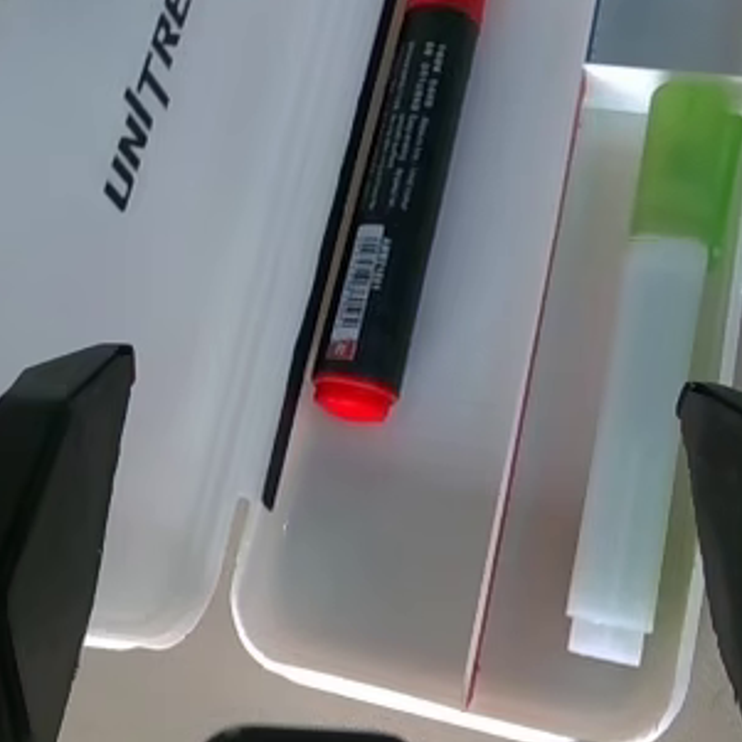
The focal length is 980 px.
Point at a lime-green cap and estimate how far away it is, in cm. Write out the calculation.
Location: (696, 134)
Edge pixels: (644, 156), (737, 171)
Apparent size = sqrt((737 - 644)^2 + (171 - 156)^2) = 94 px
Real size: about 1.8 cm
Distance = focal length * real size / apparent size = 980 * 1.8 / 94 = 18.8 cm
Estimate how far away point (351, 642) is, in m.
0.192
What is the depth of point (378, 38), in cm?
22.6
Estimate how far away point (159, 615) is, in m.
0.177
